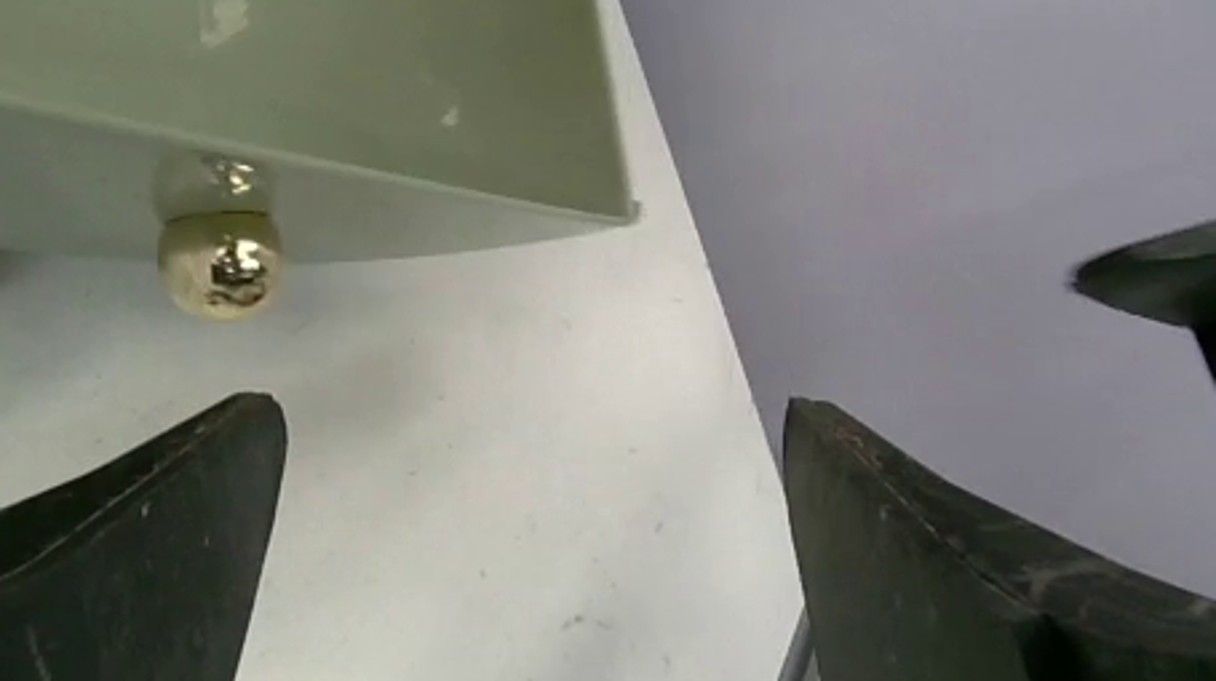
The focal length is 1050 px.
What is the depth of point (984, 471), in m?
0.634
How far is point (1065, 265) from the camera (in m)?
0.568
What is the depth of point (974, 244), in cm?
58.4
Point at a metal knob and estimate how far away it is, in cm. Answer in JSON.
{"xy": [220, 260], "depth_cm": 18.9}
